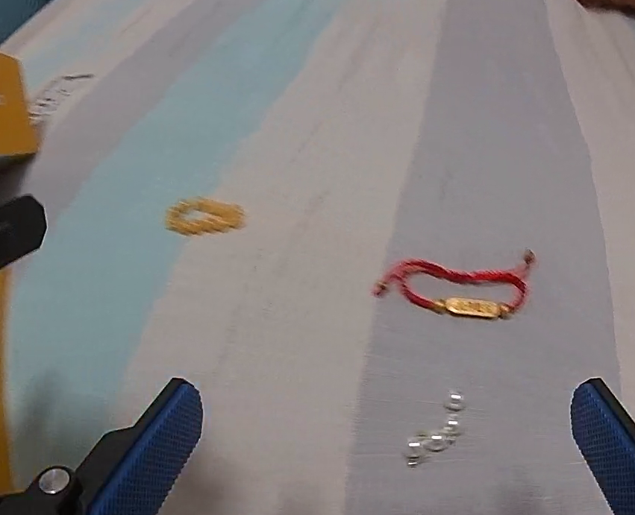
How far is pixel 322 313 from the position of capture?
0.28 metres

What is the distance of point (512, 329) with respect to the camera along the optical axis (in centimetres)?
24.8

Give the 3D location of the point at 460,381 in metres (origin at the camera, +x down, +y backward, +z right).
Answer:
(0.068, -0.235, 0.077)

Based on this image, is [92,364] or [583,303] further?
[92,364]

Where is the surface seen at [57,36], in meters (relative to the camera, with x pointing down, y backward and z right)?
(-0.440, -0.750, -0.550)

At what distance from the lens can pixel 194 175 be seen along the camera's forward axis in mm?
381

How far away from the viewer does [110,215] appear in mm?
366

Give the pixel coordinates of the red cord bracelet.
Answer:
(456,288)

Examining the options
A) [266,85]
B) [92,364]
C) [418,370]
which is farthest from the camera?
[266,85]

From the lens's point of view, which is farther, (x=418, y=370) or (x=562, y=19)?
(x=562, y=19)

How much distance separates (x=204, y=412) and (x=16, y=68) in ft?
1.53

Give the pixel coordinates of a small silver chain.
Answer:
(436, 434)

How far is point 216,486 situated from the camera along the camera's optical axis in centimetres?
22.1

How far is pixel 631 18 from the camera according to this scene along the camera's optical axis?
516 millimetres

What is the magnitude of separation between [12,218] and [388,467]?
7.86 inches

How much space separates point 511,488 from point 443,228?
175mm

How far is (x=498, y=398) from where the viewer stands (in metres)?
0.23

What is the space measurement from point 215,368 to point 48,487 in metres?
0.20

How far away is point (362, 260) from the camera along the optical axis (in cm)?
29.6
